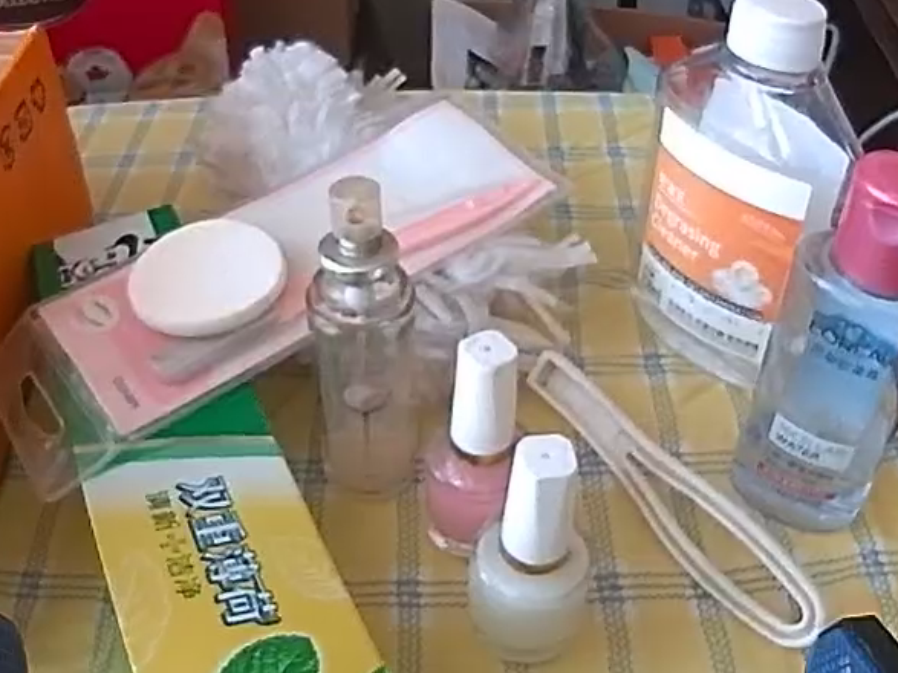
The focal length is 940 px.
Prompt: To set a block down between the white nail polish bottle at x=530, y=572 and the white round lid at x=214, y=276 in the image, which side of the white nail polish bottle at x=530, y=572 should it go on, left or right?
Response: left

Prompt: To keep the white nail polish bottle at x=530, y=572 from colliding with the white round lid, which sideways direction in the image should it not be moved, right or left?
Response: left

